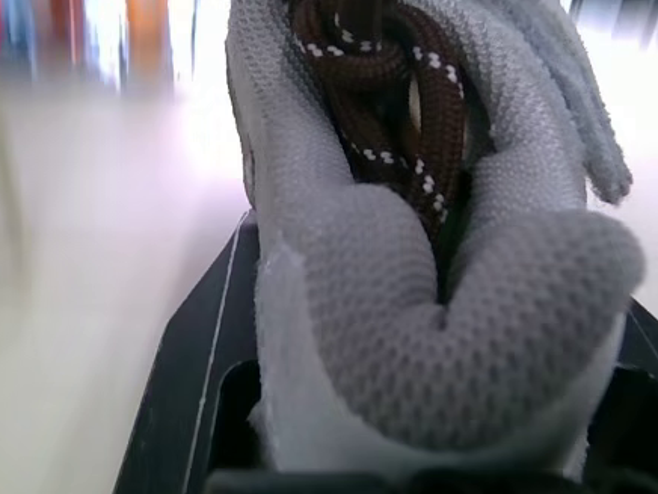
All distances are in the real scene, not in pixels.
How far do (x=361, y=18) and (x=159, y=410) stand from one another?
4.7 cm

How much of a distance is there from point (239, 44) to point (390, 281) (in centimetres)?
3.7

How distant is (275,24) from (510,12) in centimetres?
3.0

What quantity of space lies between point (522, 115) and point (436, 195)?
0.54 inches

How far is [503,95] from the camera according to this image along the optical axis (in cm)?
6.7

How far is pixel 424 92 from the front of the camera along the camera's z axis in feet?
0.217

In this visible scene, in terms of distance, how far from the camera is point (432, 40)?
6.8 centimetres

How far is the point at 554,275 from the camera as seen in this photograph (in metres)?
0.058

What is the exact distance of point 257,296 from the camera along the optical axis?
6.6 centimetres

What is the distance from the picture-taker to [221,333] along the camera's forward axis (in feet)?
0.225

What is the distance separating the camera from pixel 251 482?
56mm

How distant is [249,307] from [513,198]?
0.033 meters

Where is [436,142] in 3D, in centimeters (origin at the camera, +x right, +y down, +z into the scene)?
(1.2, -1.2, 6.5)

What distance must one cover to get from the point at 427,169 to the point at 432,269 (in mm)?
12

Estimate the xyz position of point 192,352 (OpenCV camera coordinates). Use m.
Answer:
(-0.015, 0.012, 0.066)

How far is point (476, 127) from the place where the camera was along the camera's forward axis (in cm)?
6.8

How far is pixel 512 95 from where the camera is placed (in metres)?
0.067

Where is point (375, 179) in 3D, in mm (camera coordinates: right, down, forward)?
(5, -8, 68)
